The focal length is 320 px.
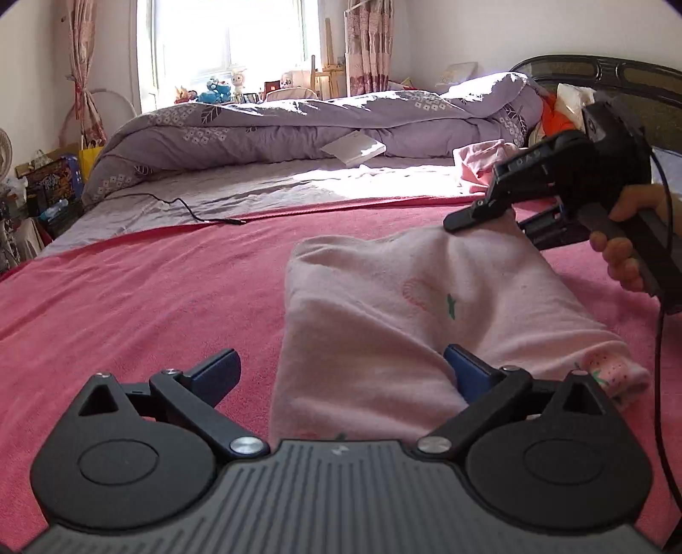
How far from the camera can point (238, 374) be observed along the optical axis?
0.424ft

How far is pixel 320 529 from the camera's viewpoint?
4.1 cm

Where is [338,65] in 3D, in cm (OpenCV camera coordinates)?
(-3.4, -161.0, 203.2)

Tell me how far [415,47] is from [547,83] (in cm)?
139.3

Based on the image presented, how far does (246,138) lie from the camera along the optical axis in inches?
33.15

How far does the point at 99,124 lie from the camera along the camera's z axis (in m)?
1.602

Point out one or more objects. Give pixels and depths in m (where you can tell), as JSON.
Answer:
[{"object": "red blanket", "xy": [141, 298], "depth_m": 0.245}, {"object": "purple quilt", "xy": [264, 127], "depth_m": 0.855}, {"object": "black cable", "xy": [195, 217]}, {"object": "pink garment", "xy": [383, 315]}]

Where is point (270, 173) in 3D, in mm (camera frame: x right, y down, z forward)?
(-181, -261, 754)

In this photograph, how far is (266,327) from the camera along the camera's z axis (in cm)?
21.1

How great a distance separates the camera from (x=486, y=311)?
168 mm

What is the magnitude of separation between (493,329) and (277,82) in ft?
8.252

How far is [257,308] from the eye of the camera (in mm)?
232

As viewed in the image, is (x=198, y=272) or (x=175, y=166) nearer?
(x=198, y=272)

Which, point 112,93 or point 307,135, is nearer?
point 307,135

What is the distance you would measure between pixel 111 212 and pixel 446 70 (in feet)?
7.118

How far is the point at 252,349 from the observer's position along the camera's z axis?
19.0 centimetres

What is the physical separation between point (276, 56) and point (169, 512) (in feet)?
10.575

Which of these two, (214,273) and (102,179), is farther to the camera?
(102,179)
